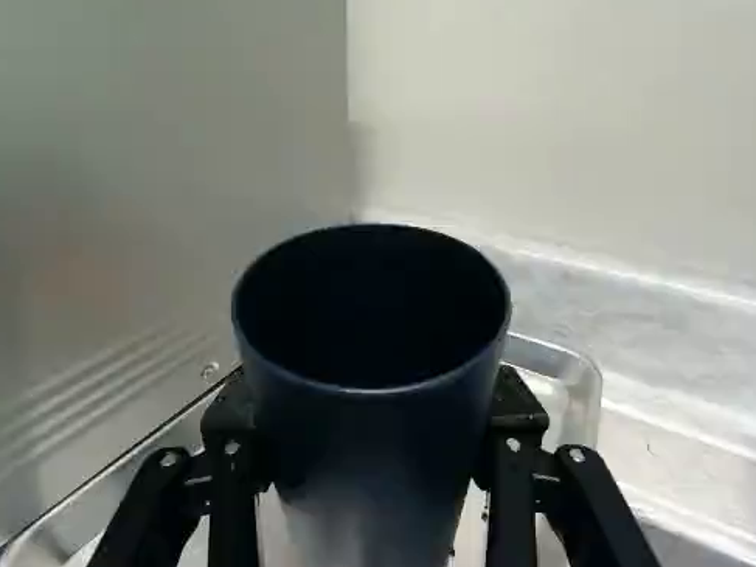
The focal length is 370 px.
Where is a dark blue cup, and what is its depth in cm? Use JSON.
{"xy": [371, 328], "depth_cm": 16.4}
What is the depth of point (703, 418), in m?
0.28
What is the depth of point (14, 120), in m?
0.14
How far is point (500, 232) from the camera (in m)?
0.35
